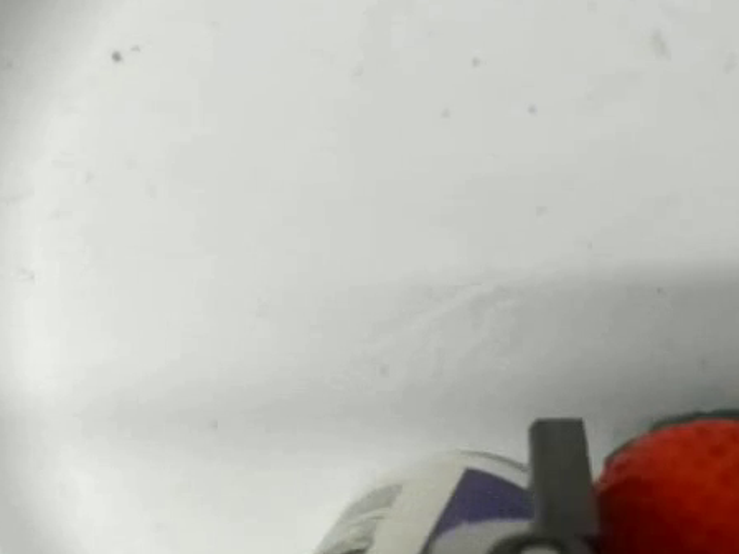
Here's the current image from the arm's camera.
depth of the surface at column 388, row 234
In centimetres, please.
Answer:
19.7 centimetres
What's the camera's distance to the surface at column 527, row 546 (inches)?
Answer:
4.9 inches
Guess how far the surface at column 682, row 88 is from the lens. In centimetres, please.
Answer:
17.7 centimetres
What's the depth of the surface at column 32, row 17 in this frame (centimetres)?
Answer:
20.1 centimetres
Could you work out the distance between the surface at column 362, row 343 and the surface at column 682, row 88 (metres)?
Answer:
0.067 metres
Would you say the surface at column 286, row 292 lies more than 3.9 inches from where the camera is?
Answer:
yep
